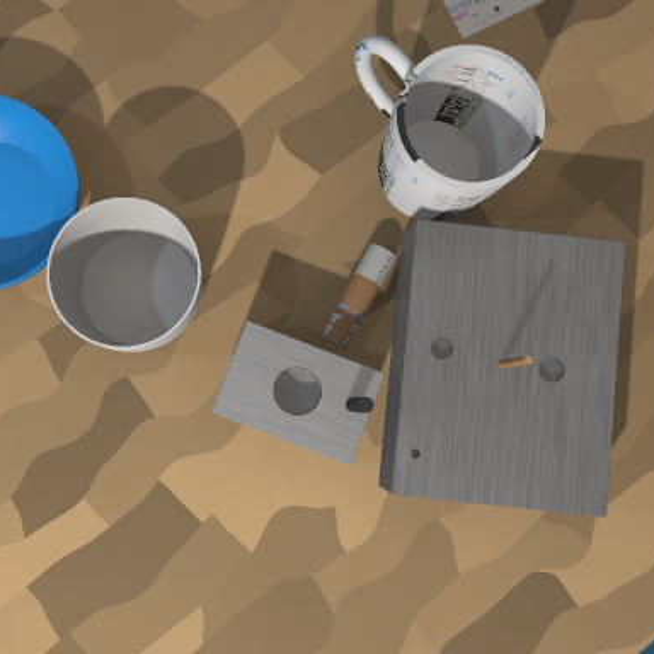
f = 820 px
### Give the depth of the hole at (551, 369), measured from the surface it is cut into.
about 0.5 cm

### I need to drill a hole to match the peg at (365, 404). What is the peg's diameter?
about 0.8 cm

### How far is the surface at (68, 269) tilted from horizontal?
about 85 deg

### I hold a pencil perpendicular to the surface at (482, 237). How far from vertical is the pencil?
about 0 deg

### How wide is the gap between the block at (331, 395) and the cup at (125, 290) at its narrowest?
about 2.9 cm

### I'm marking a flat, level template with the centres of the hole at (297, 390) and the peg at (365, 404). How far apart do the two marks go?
about 3.2 cm

